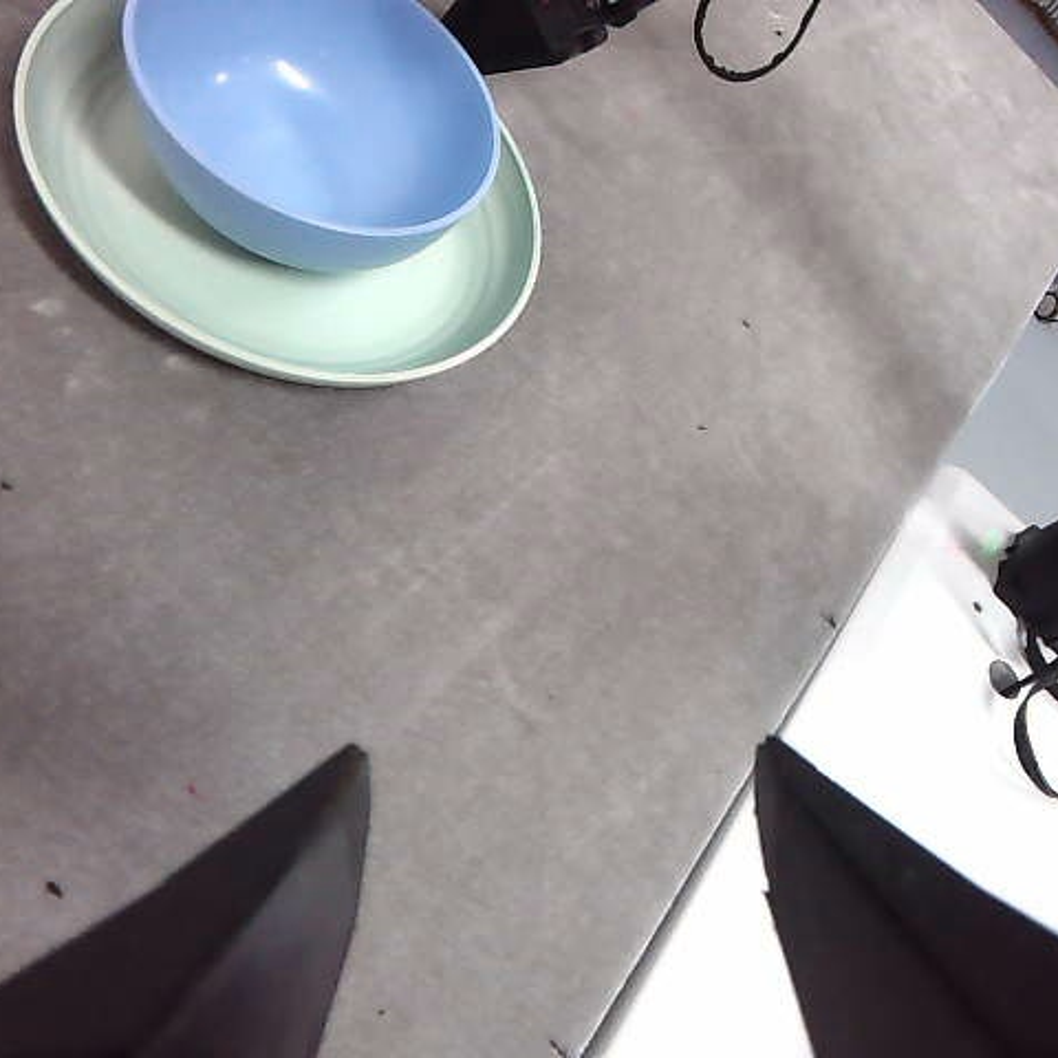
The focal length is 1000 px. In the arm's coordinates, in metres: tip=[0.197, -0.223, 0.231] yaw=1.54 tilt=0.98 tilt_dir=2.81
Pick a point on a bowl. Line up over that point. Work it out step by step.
Bowl: at (309, 122)
Where the gripper would land: (271, 993)
Error right in the picture ≈ -0.039 m, ignoring height (the point only appears right of the landing spot because of the viewpoint)
Error up in the picture ≈ 0.329 m
Picture right, in the arm's axes = (cos(yaw), sin(yaw)) = (cos(1.54), sin(1.54)) = (0.031, 1.000)
Picture up, in the arm's axes = (-sin(yaw), cos(yaw)) = (-1.000, 0.031)
Move = error right × picture right + error up × picture up = -0.039 × (0.031, 1.000) + 0.329 × (-1.000, 0.031) = (-0.330, -0.029) m
Target = tip + move = (0.197, -0.223) + (-0.330, -0.029) = (-0.133, -0.252) m
Distance to move = √((-0.330)² + (-0.029)²) = 0.331 m
Lined up before moving (within 0.02 m)? 0.331 ≥ 0.02, so no
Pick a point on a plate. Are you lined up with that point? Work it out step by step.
Plate: at (353, 309)
Where the gripper would land: (271, 993)
Error right in the picture ≈ -0.009 m, ignoring height (the point only appears right of the landing spot because of the viewpoint)
Error up in the picture ≈ 0.245 m
Picture right, in the arm's axes = (cos(yaw), sin(yaw)) = (cos(1.54), sin(1.54)) = (0.031, 1.000)
Picture up, in the arm's axes = (-sin(yaw), cos(yaw)) = (-1.000, 0.031)
Move = error right × picture right + error up × picture up = -0.009 × (0.031, 1.000) + 0.245 × (-1.000, 0.031) = (-0.245, -0.001) m
Target = tip + move = (0.197, -0.223) + (-0.245, -0.001) = (-0.048, -0.224) m
Distance to move = √((-0.245)² + (-0.001)²) = 0.245 m
Lined up (within 0.02 m)? 0.245 ≥ 0.02, so no
